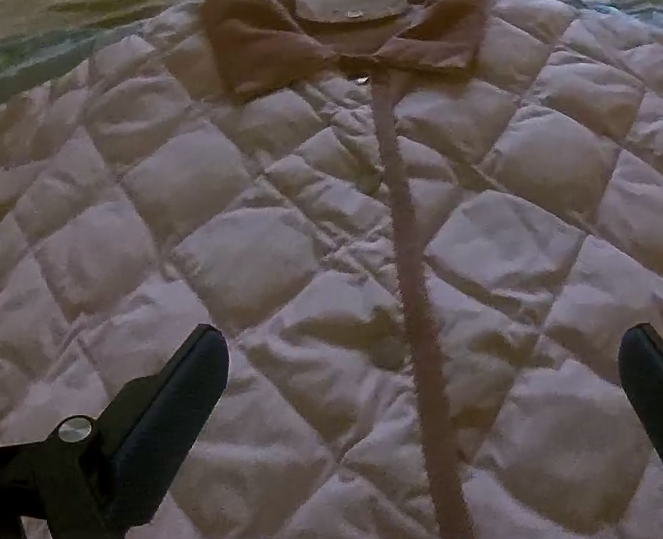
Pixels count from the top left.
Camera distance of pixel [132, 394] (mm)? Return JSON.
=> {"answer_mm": 88}
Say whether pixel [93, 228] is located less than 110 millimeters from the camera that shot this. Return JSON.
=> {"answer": false}
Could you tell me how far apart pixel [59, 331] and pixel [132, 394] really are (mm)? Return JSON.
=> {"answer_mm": 176}
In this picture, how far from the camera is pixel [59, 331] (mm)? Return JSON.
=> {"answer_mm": 228}
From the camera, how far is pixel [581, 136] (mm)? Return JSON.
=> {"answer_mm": 255}
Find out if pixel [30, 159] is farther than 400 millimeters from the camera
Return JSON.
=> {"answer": false}
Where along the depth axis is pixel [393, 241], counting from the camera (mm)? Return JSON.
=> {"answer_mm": 241}
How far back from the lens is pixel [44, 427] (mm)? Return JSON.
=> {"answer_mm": 197}
